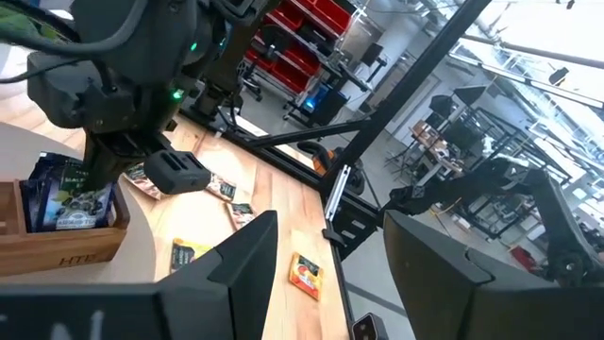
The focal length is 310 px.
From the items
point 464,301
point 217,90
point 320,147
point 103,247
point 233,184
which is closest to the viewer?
point 464,301

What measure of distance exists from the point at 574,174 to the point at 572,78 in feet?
4.544

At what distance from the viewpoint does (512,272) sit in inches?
2.51

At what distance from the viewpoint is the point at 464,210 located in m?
5.304

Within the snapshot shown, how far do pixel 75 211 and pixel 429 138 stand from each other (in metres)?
5.454

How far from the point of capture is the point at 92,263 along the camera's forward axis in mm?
325

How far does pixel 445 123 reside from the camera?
507.2 centimetres

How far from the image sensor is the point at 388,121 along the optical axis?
74.3 centimetres

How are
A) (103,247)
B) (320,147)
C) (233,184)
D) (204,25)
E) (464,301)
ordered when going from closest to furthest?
(464,301) → (204,25) → (103,247) → (233,184) → (320,147)

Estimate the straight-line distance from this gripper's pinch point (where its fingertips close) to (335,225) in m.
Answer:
0.785

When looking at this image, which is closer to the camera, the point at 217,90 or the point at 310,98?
the point at 217,90

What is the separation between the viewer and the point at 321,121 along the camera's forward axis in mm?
3993

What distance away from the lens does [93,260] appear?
0.322m

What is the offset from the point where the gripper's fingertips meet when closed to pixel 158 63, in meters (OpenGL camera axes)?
(-0.101, 0.087, -0.079)

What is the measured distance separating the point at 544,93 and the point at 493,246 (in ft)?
8.266

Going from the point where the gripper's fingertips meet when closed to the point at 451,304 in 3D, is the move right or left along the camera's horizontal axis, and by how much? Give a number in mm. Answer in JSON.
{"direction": "right", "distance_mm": 22}

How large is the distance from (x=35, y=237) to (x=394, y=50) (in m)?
4.988

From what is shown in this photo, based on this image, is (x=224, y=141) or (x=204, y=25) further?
(x=224, y=141)

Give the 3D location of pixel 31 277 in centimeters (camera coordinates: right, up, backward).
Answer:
(-25.4, -9.7, -28.2)

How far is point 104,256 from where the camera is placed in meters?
0.326

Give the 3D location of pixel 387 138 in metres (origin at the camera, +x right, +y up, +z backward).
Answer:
(1.462, 0.608, -5.392)

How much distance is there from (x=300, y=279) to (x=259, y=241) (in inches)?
17.99

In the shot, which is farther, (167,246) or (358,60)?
(358,60)

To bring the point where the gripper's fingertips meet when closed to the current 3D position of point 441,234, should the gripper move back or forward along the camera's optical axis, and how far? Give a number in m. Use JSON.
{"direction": "back", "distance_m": 0.026}

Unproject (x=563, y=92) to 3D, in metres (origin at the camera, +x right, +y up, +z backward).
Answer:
(3.737, 1.163, -4.356)

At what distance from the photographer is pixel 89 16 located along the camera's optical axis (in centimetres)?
17.2

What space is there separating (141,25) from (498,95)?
18.698 feet
